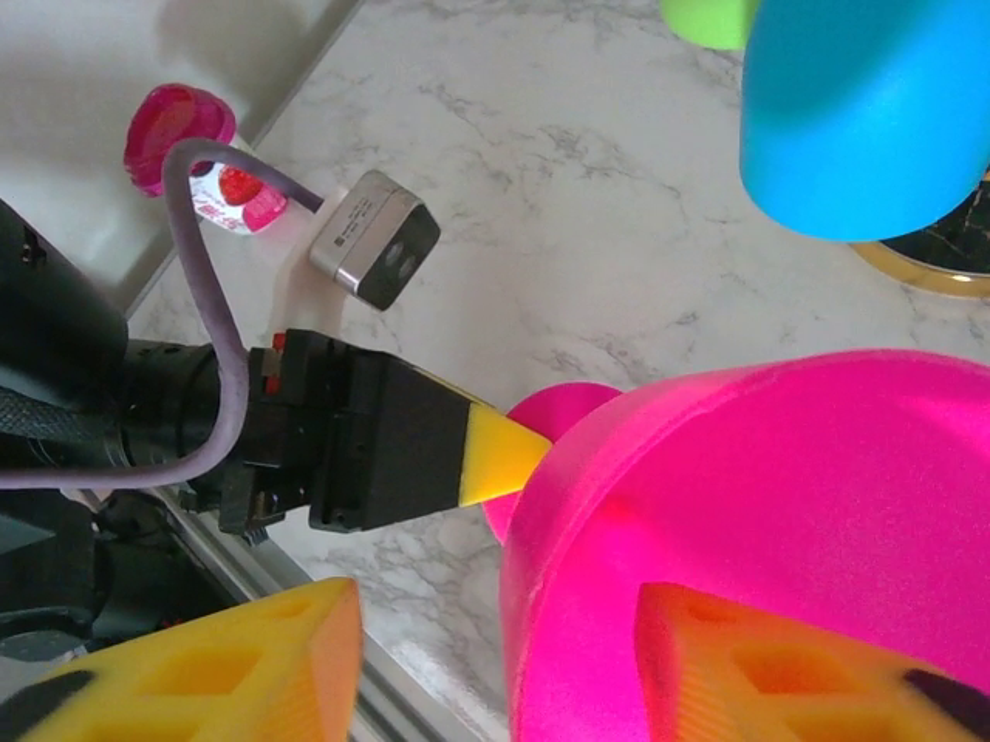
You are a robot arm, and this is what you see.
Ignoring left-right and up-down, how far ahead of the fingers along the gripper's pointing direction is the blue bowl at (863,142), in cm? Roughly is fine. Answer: That'd be 12 centimeters.
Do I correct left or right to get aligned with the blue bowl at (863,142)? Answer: Right, that's it.
